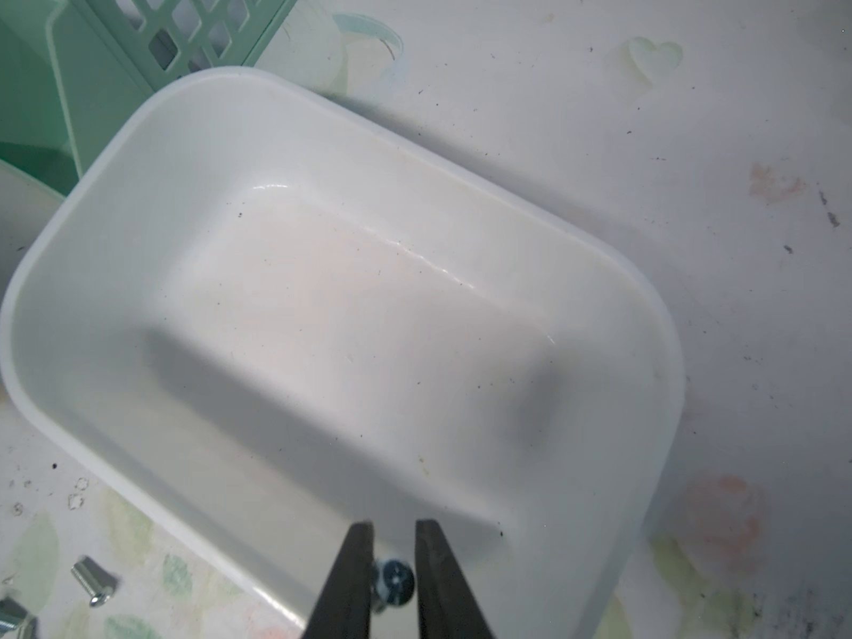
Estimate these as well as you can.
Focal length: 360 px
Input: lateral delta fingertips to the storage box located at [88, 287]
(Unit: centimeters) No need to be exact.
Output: 14 centimeters to the left, roughly.
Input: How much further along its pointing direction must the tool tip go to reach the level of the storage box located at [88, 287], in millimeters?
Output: 95 millimeters from the fingertips.
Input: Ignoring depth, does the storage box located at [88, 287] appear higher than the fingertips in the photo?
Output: Yes.
